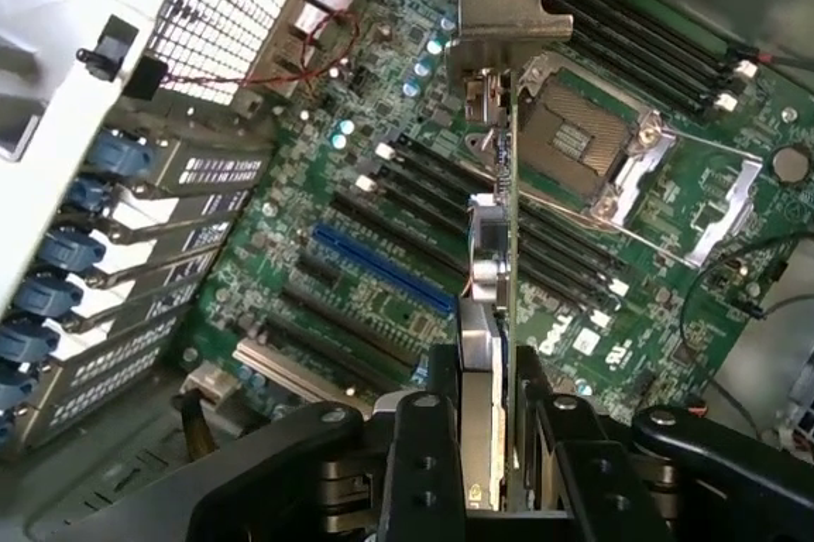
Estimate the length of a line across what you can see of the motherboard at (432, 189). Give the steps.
Real span ≈ 30.2 cm
Edge pixels: (262, 89), (723, 360)
Apparent span = √((723 - 262)² + (360 - 89)²) = 535 px
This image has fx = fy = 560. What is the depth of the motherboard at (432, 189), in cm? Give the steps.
Depth = focal length · real span / apparent span = 560 · 30.2 / 535 = 31.6 cm
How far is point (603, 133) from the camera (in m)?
0.309
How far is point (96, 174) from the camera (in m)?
0.206
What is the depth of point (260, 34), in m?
0.270
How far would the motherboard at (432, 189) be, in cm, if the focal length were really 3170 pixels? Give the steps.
Depth = focal length · real span / apparent span = 3170 · 30.2 / 535 = 178.9 cm
